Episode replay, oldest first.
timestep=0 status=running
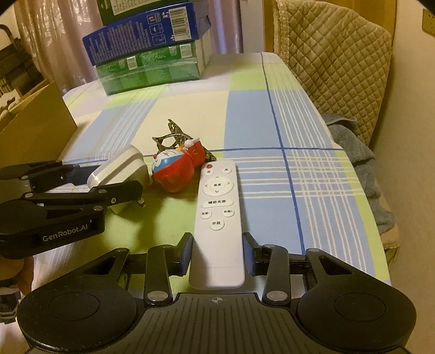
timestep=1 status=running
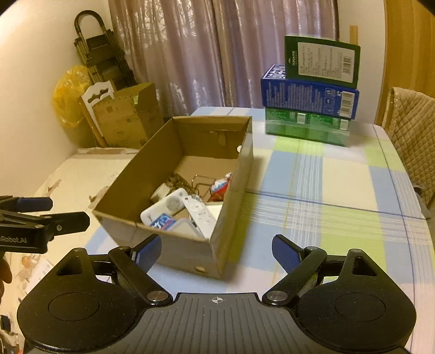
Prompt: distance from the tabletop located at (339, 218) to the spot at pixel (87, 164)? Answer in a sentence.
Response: The tabletop located at (339, 218) and the spot at pixel (87, 164) are 148.7 centimeters apart.

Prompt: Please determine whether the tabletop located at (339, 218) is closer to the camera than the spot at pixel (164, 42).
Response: Yes.

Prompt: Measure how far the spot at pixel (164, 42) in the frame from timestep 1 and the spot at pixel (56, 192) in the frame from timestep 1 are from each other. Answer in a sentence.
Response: As the crow flies, the spot at pixel (164, 42) in the frame from timestep 1 to the spot at pixel (56, 192) in the frame from timestep 1 is 144.5 centimeters.

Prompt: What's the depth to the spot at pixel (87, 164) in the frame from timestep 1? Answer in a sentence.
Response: From where the picture was taken, the spot at pixel (87, 164) in the frame from timestep 1 is about 123.3 centimeters away.

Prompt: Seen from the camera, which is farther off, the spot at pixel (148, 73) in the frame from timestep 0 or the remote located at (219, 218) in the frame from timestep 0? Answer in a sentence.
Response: Of the spot at pixel (148, 73) in the frame from timestep 0 and the remote located at (219, 218) in the frame from timestep 0, the one farther from the camera is the spot at pixel (148, 73) in the frame from timestep 0.

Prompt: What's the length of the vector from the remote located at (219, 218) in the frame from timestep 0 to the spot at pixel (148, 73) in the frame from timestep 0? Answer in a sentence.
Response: A straight line from the remote located at (219, 218) in the frame from timestep 0 to the spot at pixel (148, 73) in the frame from timestep 0 would be 41.3 centimeters long.

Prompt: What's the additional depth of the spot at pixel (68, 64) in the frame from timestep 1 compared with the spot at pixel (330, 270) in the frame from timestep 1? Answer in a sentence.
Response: Relative to the camera, the spot at pixel (68, 64) in the frame from timestep 1 is deeper than the spot at pixel (330, 270) in the frame from timestep 1 by 102.1 centimeters.

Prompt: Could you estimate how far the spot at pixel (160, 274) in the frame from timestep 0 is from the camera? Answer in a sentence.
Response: In camera coordinates, the spot at pixel (160, 274) in the frame from timestep 0 has a depth of 6.9 centimeters.

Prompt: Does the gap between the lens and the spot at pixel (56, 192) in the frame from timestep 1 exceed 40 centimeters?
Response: Yes.

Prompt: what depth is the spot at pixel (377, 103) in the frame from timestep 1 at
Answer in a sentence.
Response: The z-distance from the camera to the spot at pixel (377, 103) in the frame from timestep 1 is 56.1 centimeters.

